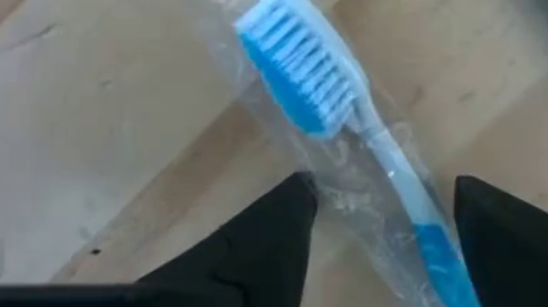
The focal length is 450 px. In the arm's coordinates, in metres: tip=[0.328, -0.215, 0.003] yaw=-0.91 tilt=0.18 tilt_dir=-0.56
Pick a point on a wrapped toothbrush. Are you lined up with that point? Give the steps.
Wrapped toothbrush: at (338, 138)
Spot straight below the gripper: (383, 192)
Gap right in the picture ≈ -0.013 m
Gap up in the picture ≈ 0.019 m
Picture right, in the arm's axes = (cos(yaw), sin(yaw)) = (cos(-0.91), sin(-0.91)) = (0.614, -0.790)
Picture up, in the arm's axes = (-sin(yaw), cos(yaw)) = (0.790, 0.614)
Move = gap right × picture right + gap up × picture up = -0.013 × (0.614, -0.790) + 0.019 × (0.790, 0.614) = (0.007, 0.022) m
Goal = tip + move = (0.328, -0.215) + (0.007, 0.022) = (0.335, -0.193) m
Length of the move = √(0.007² + 0.022²) = 0.023 m
Lined up (within 0.02 m)? 0.023 ≥ 0.02, so no
